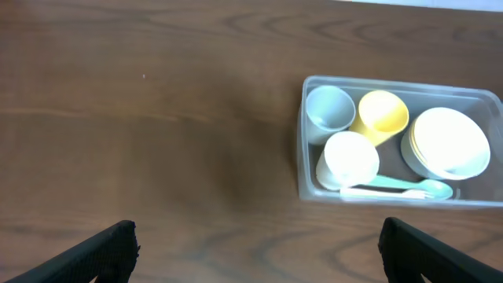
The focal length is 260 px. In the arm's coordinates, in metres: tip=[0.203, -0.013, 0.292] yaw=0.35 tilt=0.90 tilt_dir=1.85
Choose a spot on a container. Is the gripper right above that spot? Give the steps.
Container: pixel (301, 149)
Spot straight below the gripper: (233, 253)
Error right in the picture ≈ 0.093 m
Error up in the picture ≈ 0.138 m
Picture right, in the arm's axes = (cos(yaw), sin(yaw)) = (cos(0.35), sin(0.35)) = (0.939, 0.343)
Picture up, in the arm's axes = (-sin(yaw), cos(yaw)) = (-0.343, 0.939)
Move = error right · picture right + error up · picture up = 0.093 · (0.939, 0.343) + 0.138 · (-0.343, 0.939) = (0.040, 0.161) m
Goal = tip + move = (0.203, -0.013) + (0.040, 0.161) = (0.243, 0.148) m
Distance to move = √(0.040² + 0.161²) = 0.166 m
Lined up (within 0.02 m)? 0.166 ≥ 0.02, so no
